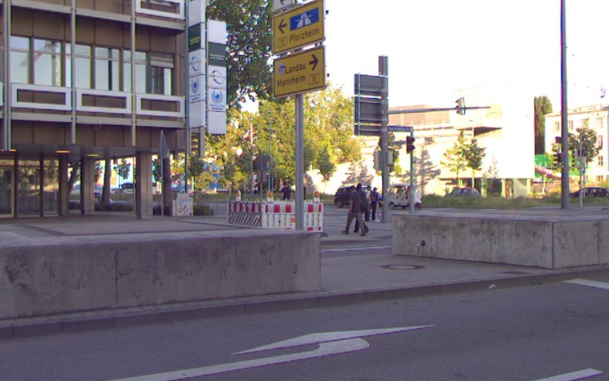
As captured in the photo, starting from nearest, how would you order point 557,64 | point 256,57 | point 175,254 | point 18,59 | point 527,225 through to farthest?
point 175,254 → point 527,225 → point 18,59 → point 256,57 → point 557,64

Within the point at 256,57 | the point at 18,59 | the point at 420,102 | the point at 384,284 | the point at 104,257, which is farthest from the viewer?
the point at 256,57

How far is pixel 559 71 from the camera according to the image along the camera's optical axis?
134 ft

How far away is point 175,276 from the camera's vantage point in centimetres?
708

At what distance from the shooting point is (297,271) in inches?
318

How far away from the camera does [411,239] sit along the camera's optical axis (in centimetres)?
1333

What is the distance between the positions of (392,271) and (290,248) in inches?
88.0

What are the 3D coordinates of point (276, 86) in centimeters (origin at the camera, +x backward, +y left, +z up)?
(-1170, 53, 180)

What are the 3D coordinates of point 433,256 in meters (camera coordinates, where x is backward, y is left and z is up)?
(-12.19, -2.31, -1.15)

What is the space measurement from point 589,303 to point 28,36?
22352 mm

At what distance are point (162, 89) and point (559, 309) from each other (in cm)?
2464

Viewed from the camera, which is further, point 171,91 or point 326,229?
point 171,91

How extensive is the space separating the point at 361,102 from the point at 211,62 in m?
7.25

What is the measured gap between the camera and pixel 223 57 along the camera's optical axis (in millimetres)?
37314

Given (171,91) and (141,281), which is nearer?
(141,281)

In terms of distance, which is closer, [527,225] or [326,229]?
[527,225]

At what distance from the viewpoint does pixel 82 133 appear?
83.4 ft

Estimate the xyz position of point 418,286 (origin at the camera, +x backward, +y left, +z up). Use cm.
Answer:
(-878, -147, -121)

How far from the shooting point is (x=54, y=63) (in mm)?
25031

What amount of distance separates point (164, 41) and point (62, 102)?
5847 millimetres

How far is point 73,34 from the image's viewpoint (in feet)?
82.7

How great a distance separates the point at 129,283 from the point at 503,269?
18.7ft

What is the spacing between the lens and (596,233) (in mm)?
11708
